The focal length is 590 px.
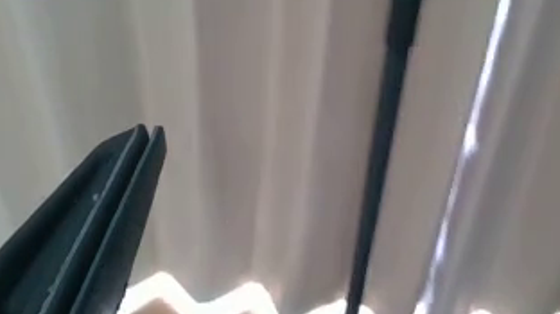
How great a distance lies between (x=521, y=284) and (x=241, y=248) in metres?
0.482

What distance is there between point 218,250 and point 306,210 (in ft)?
0.762

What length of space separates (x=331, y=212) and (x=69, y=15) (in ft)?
1.503

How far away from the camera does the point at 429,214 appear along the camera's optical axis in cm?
86.1

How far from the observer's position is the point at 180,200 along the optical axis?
97.2 centimetres

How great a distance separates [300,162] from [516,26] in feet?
1.100

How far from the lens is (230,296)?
1.120 meters

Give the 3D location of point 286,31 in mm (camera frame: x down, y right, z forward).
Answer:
(-152, 9, 709)

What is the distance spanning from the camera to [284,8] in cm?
69.4

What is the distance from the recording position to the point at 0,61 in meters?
0.852

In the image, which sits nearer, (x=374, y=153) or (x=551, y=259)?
(x=374, y=153)

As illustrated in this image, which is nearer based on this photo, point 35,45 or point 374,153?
point 374,153

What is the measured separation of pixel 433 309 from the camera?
0.974 meters

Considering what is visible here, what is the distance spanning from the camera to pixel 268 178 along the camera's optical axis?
0.891 m

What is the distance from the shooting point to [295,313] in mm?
1034

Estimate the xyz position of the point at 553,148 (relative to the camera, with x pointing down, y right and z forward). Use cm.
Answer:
(-1.3, 37.4, 76.7)

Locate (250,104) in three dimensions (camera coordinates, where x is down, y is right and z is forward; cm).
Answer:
(-7.4, -3.9, 82.9)

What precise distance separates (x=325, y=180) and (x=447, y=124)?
19.5 centimetres

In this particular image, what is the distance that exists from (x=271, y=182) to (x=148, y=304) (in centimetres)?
44.4

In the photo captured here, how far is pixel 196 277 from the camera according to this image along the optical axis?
108.7 centimetres
